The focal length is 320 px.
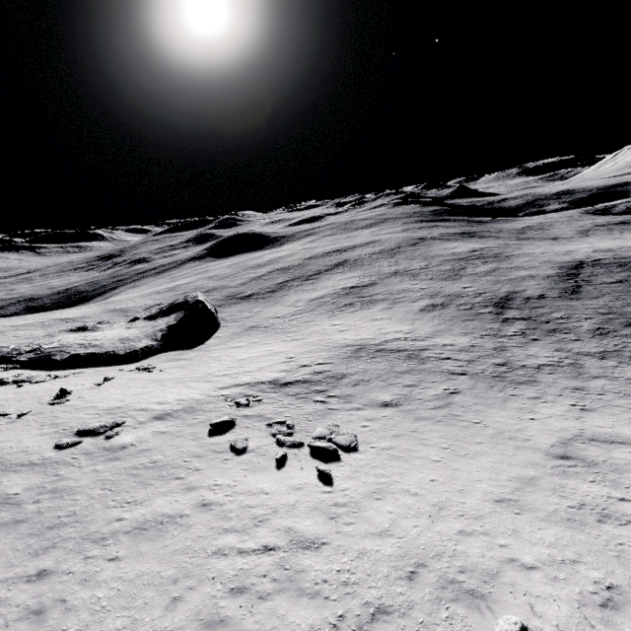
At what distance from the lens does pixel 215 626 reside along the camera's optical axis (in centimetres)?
698

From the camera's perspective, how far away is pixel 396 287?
4903 centimetres

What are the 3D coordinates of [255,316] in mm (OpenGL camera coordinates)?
(-9707, -241, -51344)

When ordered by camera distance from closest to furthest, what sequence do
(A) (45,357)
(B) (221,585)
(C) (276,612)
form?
(C) (276,612)
(B) (221,585)
(A) (45,357)

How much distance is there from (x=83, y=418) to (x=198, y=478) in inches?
397

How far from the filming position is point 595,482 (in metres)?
11.8

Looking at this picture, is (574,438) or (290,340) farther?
(290,340)

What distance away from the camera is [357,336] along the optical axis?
1225 inches

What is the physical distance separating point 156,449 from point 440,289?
40.0 meters

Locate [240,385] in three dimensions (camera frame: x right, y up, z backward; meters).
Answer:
(-5.36, -4.94, -22.42)

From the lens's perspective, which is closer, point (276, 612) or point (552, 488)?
point (276, 612)

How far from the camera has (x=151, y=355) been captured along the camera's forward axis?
35.6m

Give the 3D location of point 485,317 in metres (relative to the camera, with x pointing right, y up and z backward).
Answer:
(17.79, -0.26, -33.00)

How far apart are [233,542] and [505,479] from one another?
9954mm

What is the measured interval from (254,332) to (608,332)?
3635 centimetres

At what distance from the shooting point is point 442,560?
335 inches

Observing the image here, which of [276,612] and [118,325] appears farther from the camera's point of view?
[118,325]

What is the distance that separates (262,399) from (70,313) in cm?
7026

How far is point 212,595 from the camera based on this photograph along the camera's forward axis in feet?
25.1

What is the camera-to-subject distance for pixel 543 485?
38.1ft

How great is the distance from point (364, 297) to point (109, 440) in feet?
124

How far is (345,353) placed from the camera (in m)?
26.6

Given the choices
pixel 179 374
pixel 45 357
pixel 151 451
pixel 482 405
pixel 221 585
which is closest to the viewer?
pixel 221 585
